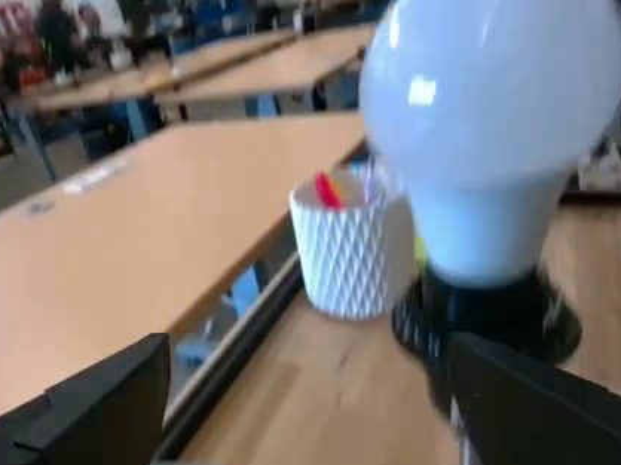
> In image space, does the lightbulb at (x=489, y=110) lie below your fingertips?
No.
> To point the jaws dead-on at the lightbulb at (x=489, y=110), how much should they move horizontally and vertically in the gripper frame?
Right by 42 mm and up by 52 mm.
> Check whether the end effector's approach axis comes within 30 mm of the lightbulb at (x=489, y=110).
No.
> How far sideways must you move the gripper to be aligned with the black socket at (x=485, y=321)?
Right by 61 mm.
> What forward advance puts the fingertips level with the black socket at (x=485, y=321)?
49 mm.
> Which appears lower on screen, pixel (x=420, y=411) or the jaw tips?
Pixel (x=420, y=411).
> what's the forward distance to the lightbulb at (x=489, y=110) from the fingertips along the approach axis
24 mm.
